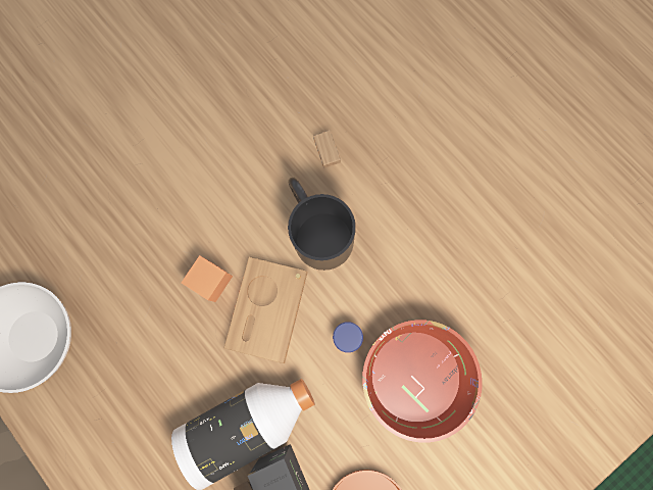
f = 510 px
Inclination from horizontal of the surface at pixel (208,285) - 1 deg
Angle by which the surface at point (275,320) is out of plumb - 90 deg
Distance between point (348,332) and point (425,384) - 104 mm
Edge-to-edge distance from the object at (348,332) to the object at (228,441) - 49 mm
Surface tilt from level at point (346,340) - 0 deg
